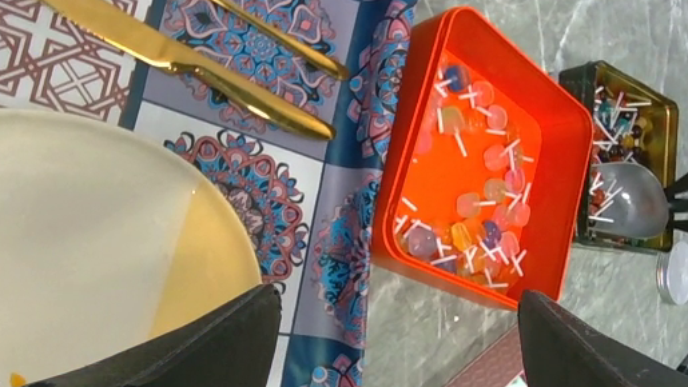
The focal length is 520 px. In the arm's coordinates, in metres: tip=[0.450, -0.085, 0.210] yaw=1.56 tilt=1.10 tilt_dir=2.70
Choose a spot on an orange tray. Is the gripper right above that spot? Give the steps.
Orange tray: at (461, 35)
Going straight down, the gripper lands at: (200, 282)
Gap right in the image ≈ 0.172 m
Gap up in the image ≈ 0.184 m
Image right, in the arm's axes = (cos(yaw), sin(yaw)) = (cos(1.56), sin(1.56)) = (0.011, 1.000)
Image up, in the arm's axes = (-sin(yaw), cos(yaw)) = (-1.000, 0.011)
Move = gap right × image right + gap up × image up = 0.172 × (0.011, 1.000) + 0.184 × (-1.000, 0.011) = (-0.182, 0.174) m
New position = tip + move = (0.450, -0.085) + (-0.182, 0.174) = (0.268, 0.089) m
Distance to move = √((-0.182)² + 0.174²) = 0.252 m
Lined up (within 0.02 m)? 0.252 ≥ 0.02, so no
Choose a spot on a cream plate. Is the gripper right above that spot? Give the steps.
Cream plate: at (119, 246)
Going straight down, the gripper lands at: (200, 282)
Gap right in the image ≈ -0.041 m
Gap up in the image ≈ 0.019 m
Image right, in the arm's axes = (cos(yaw), sin(yaw)) = (cos(1.56), sin(1.56)) = (0.011, 1.000)
Image up, in the arm's axes = (-sin(yaw), cos(yaw)) = (-1.000, 0.011)
Move = gap right × image right + gap up × image up = -0.041 × (0.011, 1.000) + 0.019 × (-1.000, 0.011) = (-0.019, -0.041) m
New position = tip + move = (0.450, -0.085) + (-0.019, -0.041) = (0.431, -0.126) m
Distance to move = √((-0.019)² + (-0.041)²) = 0.045 m
Lined up (within 0.02 m)? 0.045 ≥ 0.02, so no
